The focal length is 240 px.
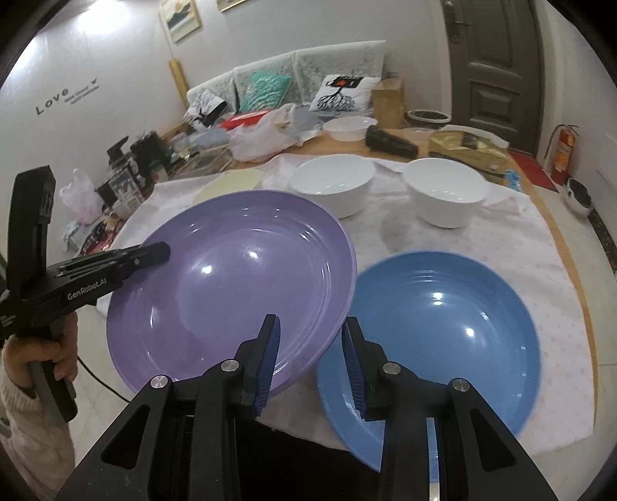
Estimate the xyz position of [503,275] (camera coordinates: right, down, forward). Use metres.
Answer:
(0.227, 0.016, 0.205)

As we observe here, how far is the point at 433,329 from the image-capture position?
0.617 ft

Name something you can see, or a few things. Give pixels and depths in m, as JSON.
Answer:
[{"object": "blue plate", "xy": [443, 327], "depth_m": 0.186}]

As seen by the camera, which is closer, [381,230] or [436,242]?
[436,242]

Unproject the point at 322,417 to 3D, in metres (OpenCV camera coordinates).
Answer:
(0.012, 0.127, 0.164)

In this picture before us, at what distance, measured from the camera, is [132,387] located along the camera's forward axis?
10.9 centimetres

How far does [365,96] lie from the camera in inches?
44.43

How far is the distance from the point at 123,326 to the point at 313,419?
17.6cm

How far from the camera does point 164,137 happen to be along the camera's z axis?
1644mm

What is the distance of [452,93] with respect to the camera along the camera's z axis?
1222 mm

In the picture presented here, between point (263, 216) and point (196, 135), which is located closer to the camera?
point (263, 216)

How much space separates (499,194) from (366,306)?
0.987ft

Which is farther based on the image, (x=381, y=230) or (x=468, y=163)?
(x=468, y=163)

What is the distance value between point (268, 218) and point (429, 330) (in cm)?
17.7

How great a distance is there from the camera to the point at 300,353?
0.424 feet

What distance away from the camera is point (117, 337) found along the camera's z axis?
13.7 centimetres

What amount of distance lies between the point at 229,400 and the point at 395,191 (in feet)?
1.188

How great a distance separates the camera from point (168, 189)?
53.0cm
